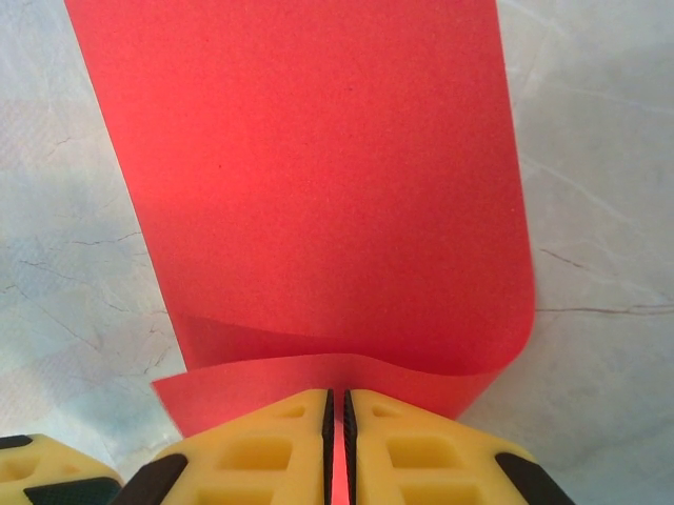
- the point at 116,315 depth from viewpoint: 14.3 centimetres
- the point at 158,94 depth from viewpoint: 10.5 centimetres
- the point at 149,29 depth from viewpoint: 10.1 centimetres
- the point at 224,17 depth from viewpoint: 8.9 centimetres
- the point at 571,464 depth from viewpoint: 7.7 centimetres
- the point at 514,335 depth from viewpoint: 7.6 centimetres
